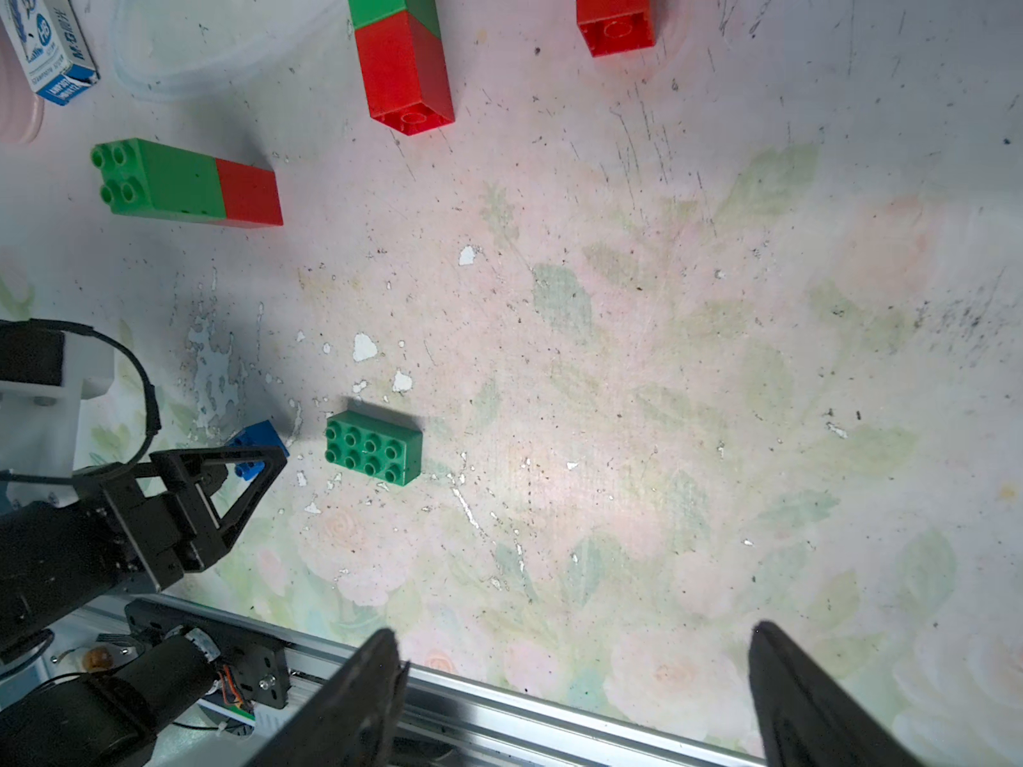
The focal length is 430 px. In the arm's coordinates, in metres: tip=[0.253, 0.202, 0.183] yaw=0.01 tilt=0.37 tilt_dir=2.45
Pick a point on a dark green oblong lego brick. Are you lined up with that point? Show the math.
Dark green oblong lego brick: at (160, 182)
Going straight down, the gripper lands at: (651, 420)
Gap right in the picture ≈ -0.255 m
Gap up in the picture ≈ 0.122 m
Picture right, in the arm's axes = (cos(yaw), sin(yaw)) = (cos(0.01), sin(0.01)) = (1.000, 0.010)
Picture up, in the arm's axes = (-sin(yaw), cos(yaw)) = (-0.010, 1.000)
Move = gap right · picture right + gap up · picture up = -0.255 · (1.000, 0.010) + 0.122 · (-0.010, 1.000) = (-0.256, 0.119) m
New position = tip + move = (0.253, 0.202) + (-0.256, 0.119) = (-0.003, 0.321) m
Length of the move = √((-0.256)² + 0.119²) = 0.282 m
Lined up (within 0.02 m)? 0.282 ≥ 0.02, so no
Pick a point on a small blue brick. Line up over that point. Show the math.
Small blue brick: at (266, 433)
Going straight down, the gripper lands at: (651, 420)
Gap right in the picture ≈ -0.292 m
Gap up in the picture ≈ -0.032 m
Picture right, in the arm's axes = (cos(yaw), sin(yaw)) = (cos(0.01), sin(0.01)) = (1.000, 0.010)
Picture up, in the arm's axes = (-sin(yaw), cos(yaw)) = (-0.010, 1.000)
Move = gap right · picture right + gap up · picture up = -0.292 · (1.000, 0.010) + (-0.032) · (-0.010, 1.000) = (-0.292, -0.035) m
New position = tip + move = (0.253, 0.202) + (-0.292, -0.035) = (-0.039, 0.167) m
Length of the move = √((-0.292)² + (-0.035)²) = 0.294 m
Lined up already (within 0.02 m)? 0.294 ≥ 0.02, so no
